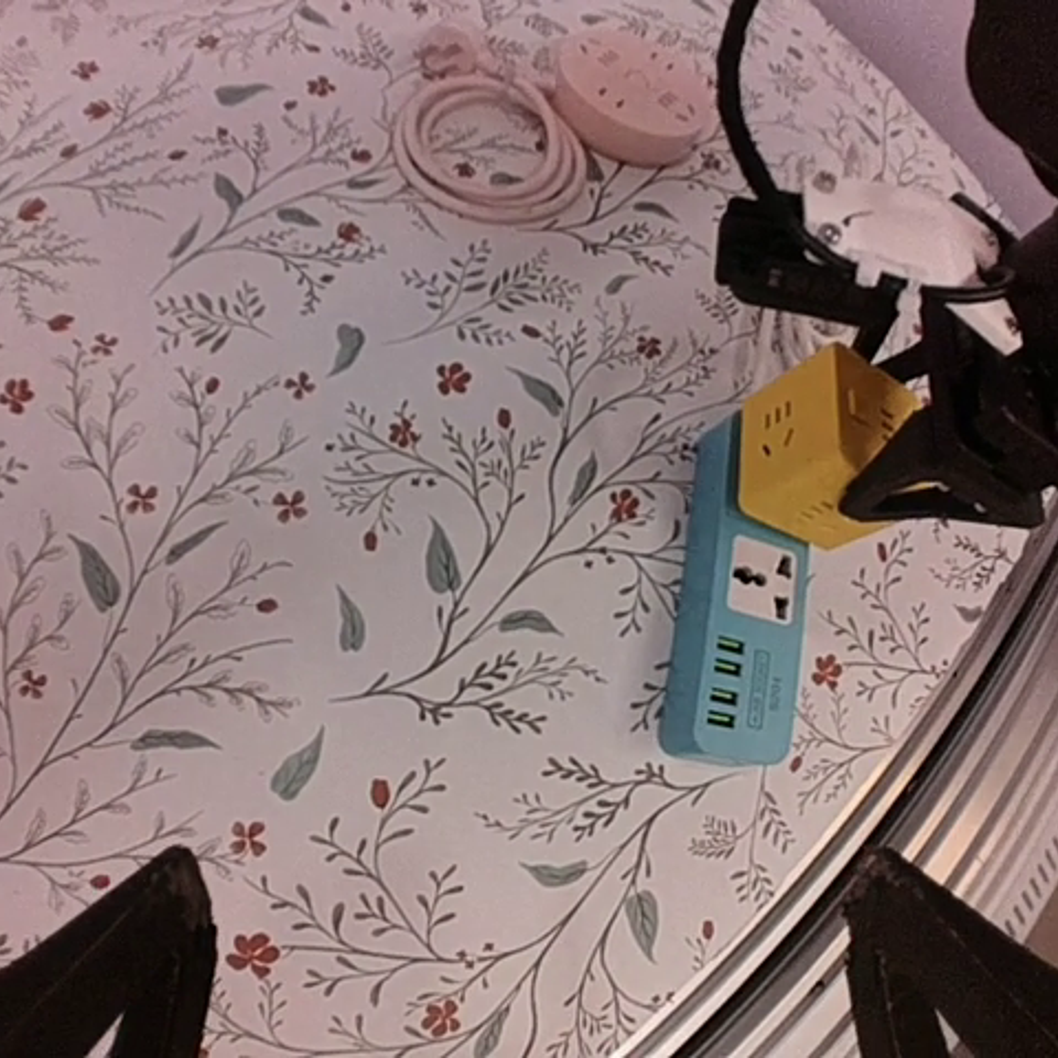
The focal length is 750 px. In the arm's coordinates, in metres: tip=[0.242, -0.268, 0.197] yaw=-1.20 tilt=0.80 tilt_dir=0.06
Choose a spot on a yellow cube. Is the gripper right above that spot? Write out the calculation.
Yellow cube: at (821, 419)
Where the gripper would land: (374, 809)
Gap right in the picture ≈ 0.151 m
Gap up in the picture ≈ 0.144 m
Picture right, in the arm's axes = (cos(yaw), sin(yaw)) = (cos(-1.20), sin(-1.20)) = (0.362, -0.932)
Picture up, in the arm's axes = (-sin(yaw), cos(yaw)) = (0.932, 0.362)
Move = gap right * picture right + gap up * picture up = 0.151 * (0.362, -0.932) + 0.144 * (0.932, 0.362) = (0.189, -0.089) m
New position = tip + move = (0.242, -0.268) + (0.189, -0.089) = (0.431, -0.357) m
Distance to move = sqrt(0.189^2 + (-0.089)^2) = 0.209 m
Lined up (within 0.02 m)? 0.209 >= 0.02, so no
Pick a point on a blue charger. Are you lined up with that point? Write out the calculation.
Blue charger: at (741, 618)
Where the gripper would land: (374, 809)
Gap right in the picture ≈ 0.145 m
Gap up in the picture ≈ 0.078 m
Picture right, in the arm's axes = (cos(yaw), sin(yaw)) = (cos(-1.20), sin(-1.20)) = (0.362, -0.932)
Picture up, in the arm's axes = (-sin(yaw), cos(yaw)) = (0.932, 0.362)
Move = gap right * picture right + gap up * picture up = 0.145 * (0.362, -0.932) + 0.078 * (0.932, 0.362) = (0.125, -0.107) m
New position = tip + move = (0.242, -0.268) + (0.125, -0.107) = (0.367, -0.375) m
Distance to move = sqrt(0.125^2 + (-0.107)^2) = 0.165 m
Lined up (within 0.02 m)? 0.165 >= 0.02, so no
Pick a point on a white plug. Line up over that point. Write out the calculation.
White plug: at (633, 98)
Where the gripper would land: (374, 809)
Gap right in the picture ≈ 0.114 m
Gap up in the picture ≈ 0.377 m
Picture right, in the arm's axes = (cos(yaw), sin(yaw)) = (cos(-1.20), sin(-1.20)) = (0.362, -0.932)
Picture up, in the arm's axes = (-sin(yaw), cos(yaw)) = (0.932, 0.362)
Move = gap right * picture right + gap up * picture up = 0.114 * (0.362, -0.932) + 0.377 * (0.932, 0.362) = (0.393, 0.030) m
New position = tip + move = (0.242, -0.268) + (0.393, 0.030) = (0.635, -0.238) m
Distance to move = sqrt(0.393^2 + 0.030^2) = 0.394 m
Already lined up (within 0.02 m)? 0.394 >= 0.02, so no
